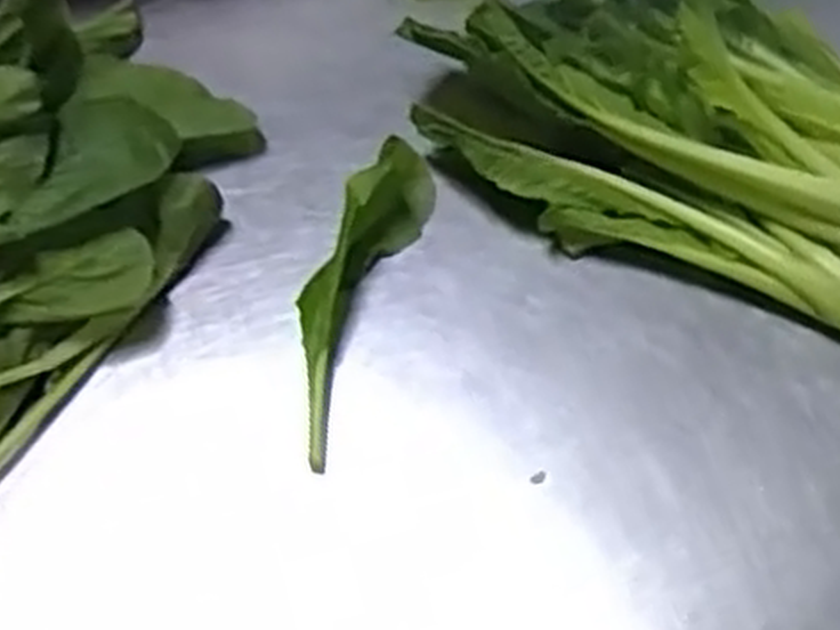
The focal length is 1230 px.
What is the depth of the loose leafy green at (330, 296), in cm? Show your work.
Edges: (429, 164), (307, 463)
True size ~ 16.8 cm
Size in the image = sqrt((429 - 307)**2 + (463 - 164)**2) = 323 px
Distance from the camera = focal length * true size / size in the image = 1230 * 16.8 / 323 = 64.0 cm
